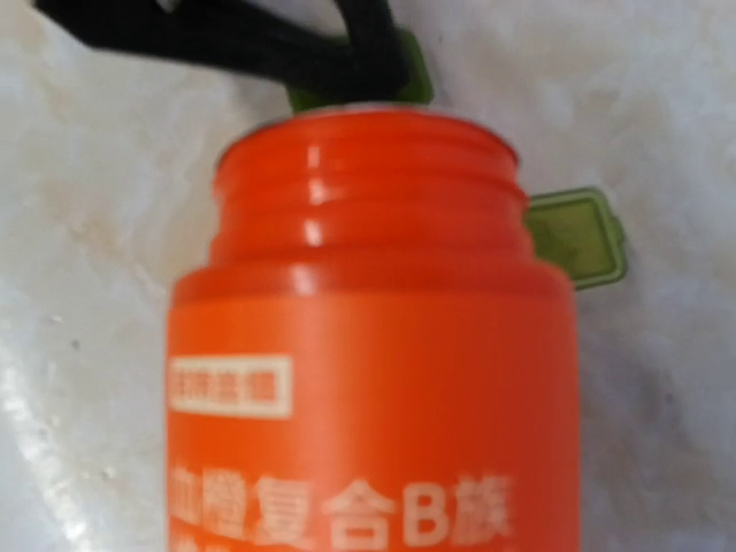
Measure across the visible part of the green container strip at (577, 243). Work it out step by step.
True size ≈ 2.8 cm
Edge pixels: (568, 191), (585, 287)
Size in the image = sqrt((585 - 568)^2 + (287 - 191)^2) = 97 px
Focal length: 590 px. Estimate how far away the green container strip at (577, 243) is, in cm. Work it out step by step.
Depth = focal length * true size / size in the image = 590 * 2.8 / 97 = 17.0 cm
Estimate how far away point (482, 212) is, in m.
0.060
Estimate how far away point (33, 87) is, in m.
0.180
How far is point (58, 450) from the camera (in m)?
0.154
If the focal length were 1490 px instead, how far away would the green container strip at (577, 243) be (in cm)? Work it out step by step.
Depth = focal length * true size / size in the image = 1490 * 2.8 / 97 = 43.0 cm
